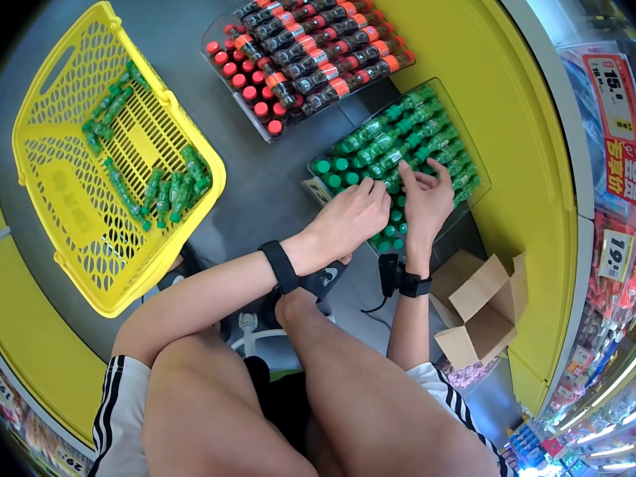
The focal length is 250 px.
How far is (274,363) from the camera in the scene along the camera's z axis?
0.65 m

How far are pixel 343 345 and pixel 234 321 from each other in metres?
0.37

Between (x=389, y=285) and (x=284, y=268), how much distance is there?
200 mm

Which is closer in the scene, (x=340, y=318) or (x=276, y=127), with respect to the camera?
(x=276, y=127)

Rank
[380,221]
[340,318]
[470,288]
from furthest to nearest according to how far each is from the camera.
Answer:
[340,318]
[470,288]
[380,221]

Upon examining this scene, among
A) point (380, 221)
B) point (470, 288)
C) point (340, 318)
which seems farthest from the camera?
point (340, 318)

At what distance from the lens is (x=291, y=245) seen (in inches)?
11.41

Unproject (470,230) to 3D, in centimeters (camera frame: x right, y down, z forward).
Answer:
(43.8, -2.6, 60.5)

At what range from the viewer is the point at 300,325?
37.6 cm

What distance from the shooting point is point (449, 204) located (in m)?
0.34

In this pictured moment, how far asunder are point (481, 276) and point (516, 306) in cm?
19.6

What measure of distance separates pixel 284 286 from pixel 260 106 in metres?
0.28

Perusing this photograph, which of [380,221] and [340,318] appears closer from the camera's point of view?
[380,221]

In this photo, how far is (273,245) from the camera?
0.29 metres

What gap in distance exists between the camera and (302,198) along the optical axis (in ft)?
1.66

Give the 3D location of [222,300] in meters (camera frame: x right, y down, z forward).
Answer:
(-0.105, 0.067, 0.247)

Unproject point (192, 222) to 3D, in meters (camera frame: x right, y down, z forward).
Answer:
(-0.140, -0.019, 0.248)

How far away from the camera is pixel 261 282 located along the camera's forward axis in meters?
0.27

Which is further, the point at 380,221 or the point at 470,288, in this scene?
the point at 470,288

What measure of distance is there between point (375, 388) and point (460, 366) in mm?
837

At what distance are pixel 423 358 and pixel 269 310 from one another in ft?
1.14

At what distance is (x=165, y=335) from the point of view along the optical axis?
0.20 m

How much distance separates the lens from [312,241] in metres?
0.30
